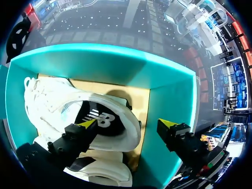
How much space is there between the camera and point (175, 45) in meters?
0.264

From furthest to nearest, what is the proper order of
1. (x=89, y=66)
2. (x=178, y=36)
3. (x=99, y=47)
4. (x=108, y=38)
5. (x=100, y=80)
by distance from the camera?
(x=178, y=36) → (x=108, y=38) → (x=100, y=80) → (x=89, y=66) → (x=99, y=47)

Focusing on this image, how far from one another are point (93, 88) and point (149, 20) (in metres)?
0.343

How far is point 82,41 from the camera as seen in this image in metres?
0.192

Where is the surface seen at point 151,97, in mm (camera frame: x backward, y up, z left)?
(-198, -16, -59)

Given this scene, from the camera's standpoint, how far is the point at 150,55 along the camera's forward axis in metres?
0.070

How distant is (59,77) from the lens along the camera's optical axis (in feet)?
0.527

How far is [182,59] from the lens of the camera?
265mm

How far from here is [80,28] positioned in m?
0.192

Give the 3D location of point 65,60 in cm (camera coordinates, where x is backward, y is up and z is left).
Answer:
(-7.6, 3.7, 7.7)

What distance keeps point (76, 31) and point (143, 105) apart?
12.52 inches

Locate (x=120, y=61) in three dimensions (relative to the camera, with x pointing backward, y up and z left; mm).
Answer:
(-80, 29, 7)

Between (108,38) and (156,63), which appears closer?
(156,63)

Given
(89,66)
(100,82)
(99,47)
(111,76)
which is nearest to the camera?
(99,47)

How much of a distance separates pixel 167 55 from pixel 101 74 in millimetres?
237

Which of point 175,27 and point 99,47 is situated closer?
point 99,47

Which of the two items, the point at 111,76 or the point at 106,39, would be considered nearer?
the point at 111,76

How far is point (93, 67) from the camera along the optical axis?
100 millimetres

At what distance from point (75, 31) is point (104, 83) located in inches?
8.81

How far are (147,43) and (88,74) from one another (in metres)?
0.212

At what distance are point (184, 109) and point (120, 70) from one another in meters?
0.101

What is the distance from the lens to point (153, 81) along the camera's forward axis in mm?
137

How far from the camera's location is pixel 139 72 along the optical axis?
0.105 metres
